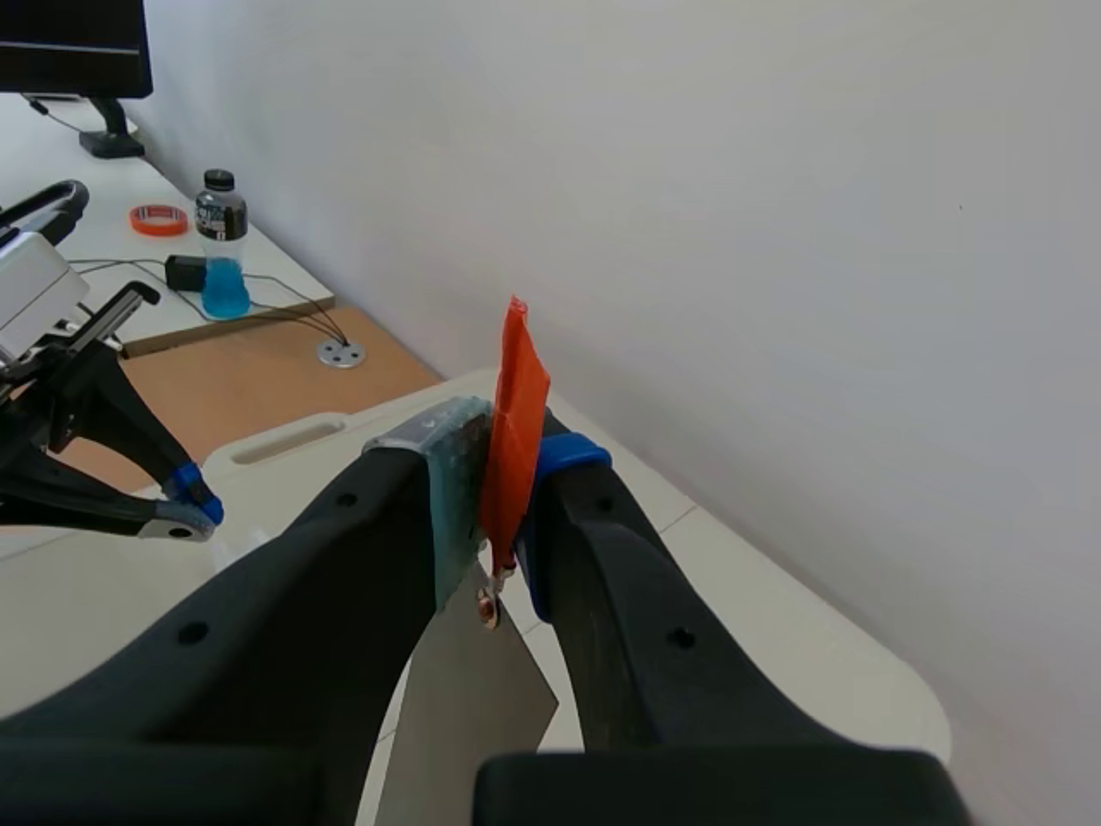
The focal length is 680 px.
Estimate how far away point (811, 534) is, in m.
0.750
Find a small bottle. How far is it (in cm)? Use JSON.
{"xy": [219, 207], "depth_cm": 96.0}
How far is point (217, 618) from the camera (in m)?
0.065
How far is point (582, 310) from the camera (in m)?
0.866
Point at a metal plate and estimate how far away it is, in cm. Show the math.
Location: (334, 353)
Edges: (317, 350), (363, 357)
Size in the image = √((363 − 317)² + (357 − 350)²) = 47 px
Real size ≈ 7.3 cm
Depth = focal length × real size ÷ size in the image = 680 × 7.3 ÷ 47 = 105.6 cm
